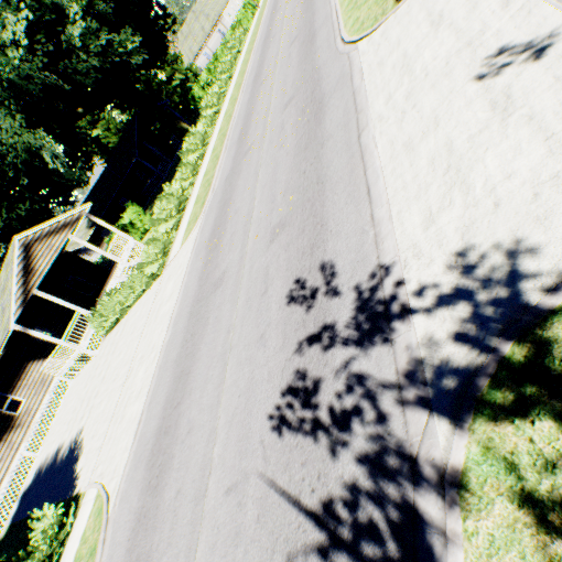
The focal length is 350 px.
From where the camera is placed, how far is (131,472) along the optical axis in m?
9.39

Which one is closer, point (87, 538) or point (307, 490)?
point (307, 490)

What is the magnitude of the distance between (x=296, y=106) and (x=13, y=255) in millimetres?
18683

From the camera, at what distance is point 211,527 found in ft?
18.6

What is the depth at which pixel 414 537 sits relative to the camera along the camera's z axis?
3160mm

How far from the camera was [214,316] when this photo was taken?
33.1 ft

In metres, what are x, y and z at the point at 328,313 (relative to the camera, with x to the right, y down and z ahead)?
(0.83, 0.58, 5.98)

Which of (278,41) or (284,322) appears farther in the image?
(278,41)

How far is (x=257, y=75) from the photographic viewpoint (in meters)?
25.0

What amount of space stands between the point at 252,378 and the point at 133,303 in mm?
15732

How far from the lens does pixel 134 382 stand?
13.0 m

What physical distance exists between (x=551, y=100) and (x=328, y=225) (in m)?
4.02

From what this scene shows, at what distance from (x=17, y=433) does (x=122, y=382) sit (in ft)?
42.6

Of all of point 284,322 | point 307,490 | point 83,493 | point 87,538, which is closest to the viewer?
point 307,490

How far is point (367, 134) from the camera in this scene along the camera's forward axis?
804 centimetres

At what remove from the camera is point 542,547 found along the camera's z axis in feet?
7.78

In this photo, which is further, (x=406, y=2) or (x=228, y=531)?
(x=406, y=2)

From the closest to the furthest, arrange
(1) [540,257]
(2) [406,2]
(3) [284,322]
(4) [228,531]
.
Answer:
(1) [540,257]
(4) [228,531]
(3) [284,322]
(2) [406,2]

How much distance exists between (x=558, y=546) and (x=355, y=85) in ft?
35.0

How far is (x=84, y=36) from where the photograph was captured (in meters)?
23.7

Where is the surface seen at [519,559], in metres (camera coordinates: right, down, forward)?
(1.84, 2.14, 2.44)

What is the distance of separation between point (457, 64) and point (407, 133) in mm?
1449

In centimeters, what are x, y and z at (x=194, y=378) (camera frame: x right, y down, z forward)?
(-221, 255, 910)
